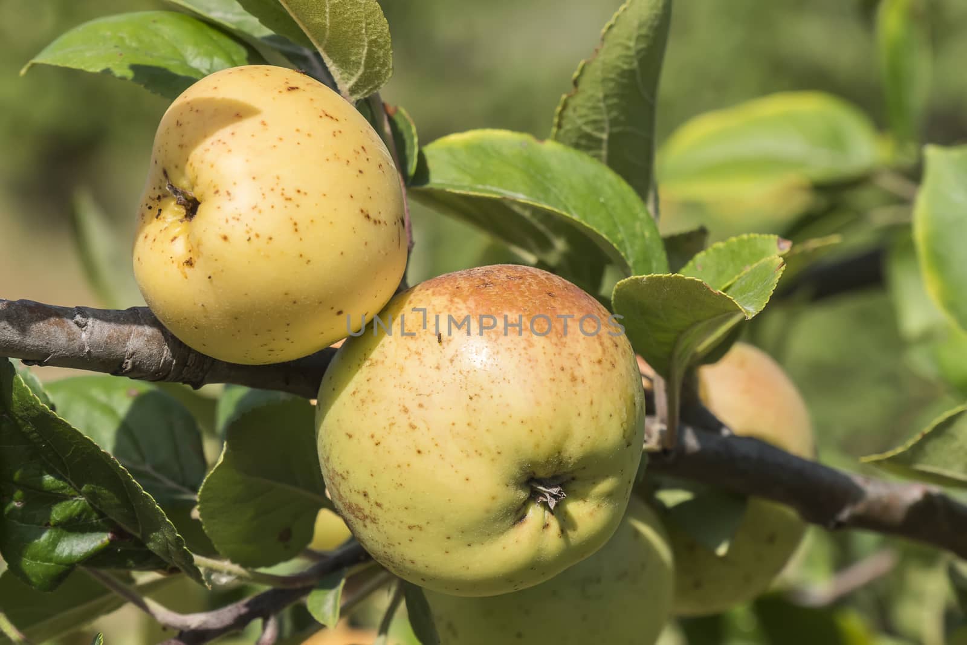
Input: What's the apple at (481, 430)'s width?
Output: About 7 centimeters, judging by the image.
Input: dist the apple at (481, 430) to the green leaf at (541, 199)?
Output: Roughly 7 centimeters in a straight line.
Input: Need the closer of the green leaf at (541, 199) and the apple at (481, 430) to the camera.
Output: It looks like the apple is nearer.
